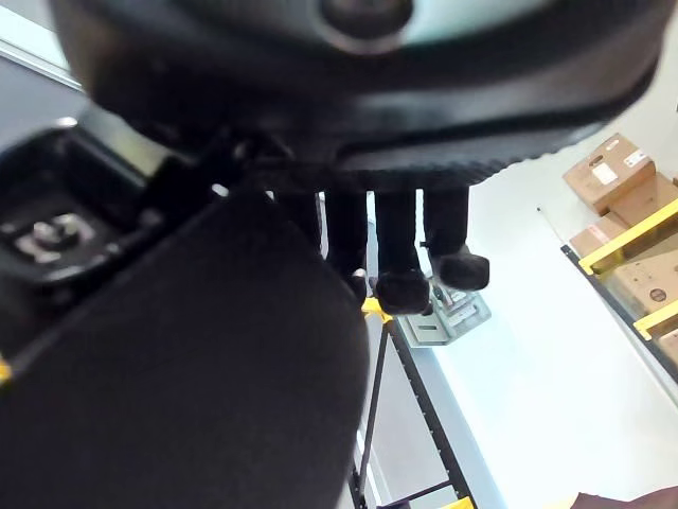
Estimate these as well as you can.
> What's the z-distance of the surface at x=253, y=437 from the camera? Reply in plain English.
The distance from the camera to the surface at x=253, y=437 comes out to 4.9 centimetres.
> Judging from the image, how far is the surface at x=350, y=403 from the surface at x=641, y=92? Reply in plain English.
The surface at x=641, y=92 lies at a distance from the surface at x=350, y=403 of about 7.6 centimetres.
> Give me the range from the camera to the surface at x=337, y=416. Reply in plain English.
The camera is separated from the surface at x=337, y=416 by 6.1 centimetres.
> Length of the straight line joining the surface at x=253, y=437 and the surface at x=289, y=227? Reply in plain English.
The surface at x=253, y=437 and the surface at x=289, y=227 are 3.6 centimetres apart.
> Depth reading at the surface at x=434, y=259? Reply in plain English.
The range from the camera to the surface at x=434, y=259 is 12.3 centimetres.
